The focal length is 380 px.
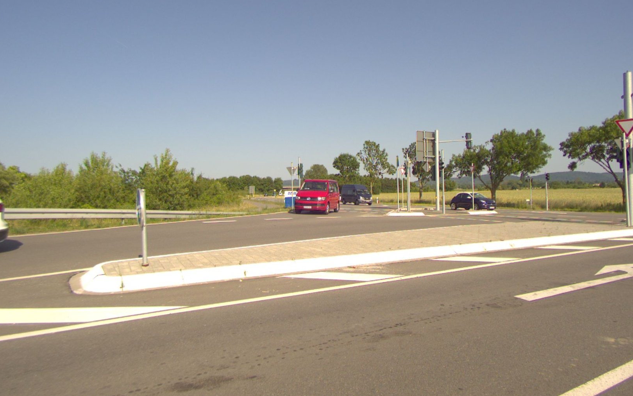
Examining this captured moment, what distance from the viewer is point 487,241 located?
9.62 meters

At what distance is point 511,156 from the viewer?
5444cm

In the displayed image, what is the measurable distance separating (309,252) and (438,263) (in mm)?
2430

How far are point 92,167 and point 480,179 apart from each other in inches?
1849

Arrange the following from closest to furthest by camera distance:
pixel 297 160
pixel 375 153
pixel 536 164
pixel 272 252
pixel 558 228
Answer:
1. pixel 272 252
2. pixel 558 228
3. pixel 297 160
4. pixel 536 164
5. pixel 375 153

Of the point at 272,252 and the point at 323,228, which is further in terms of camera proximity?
the point at 323,228

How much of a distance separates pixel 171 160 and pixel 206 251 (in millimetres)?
27806

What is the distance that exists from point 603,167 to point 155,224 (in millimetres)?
43535

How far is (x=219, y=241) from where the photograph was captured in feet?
31.0

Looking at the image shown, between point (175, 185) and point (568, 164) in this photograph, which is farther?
point (568, 164)

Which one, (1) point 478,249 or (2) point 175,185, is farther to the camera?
(2) point 175,185

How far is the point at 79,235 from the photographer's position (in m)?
10.1

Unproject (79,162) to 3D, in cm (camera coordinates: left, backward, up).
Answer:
(2194, -3461, 318)

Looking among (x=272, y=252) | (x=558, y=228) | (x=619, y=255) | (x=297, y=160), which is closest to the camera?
(x=272, y=252)

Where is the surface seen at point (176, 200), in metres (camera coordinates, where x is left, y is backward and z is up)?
(12.42, -33.40, -0.20)

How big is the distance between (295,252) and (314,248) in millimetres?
557

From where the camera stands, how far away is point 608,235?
11700 millimetres

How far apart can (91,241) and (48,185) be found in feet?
60.6

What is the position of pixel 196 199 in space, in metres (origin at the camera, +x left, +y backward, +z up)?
(11.74, -37.15, -0.17)

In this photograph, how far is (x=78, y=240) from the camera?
366 inches

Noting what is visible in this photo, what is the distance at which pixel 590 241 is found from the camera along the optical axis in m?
10.4

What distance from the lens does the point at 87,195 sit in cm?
2976

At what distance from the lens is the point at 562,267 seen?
7153 millimetres
